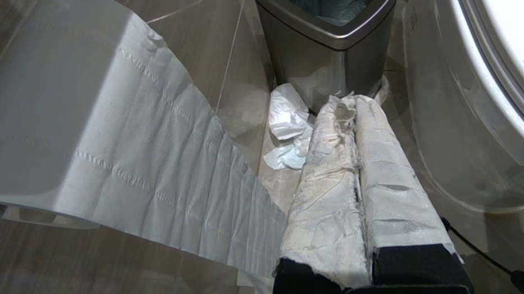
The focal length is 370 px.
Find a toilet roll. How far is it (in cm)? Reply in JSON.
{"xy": [93, 141], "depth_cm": 15.5}
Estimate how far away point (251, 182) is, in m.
0.387
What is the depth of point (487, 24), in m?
0.377
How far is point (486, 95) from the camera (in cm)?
38.1
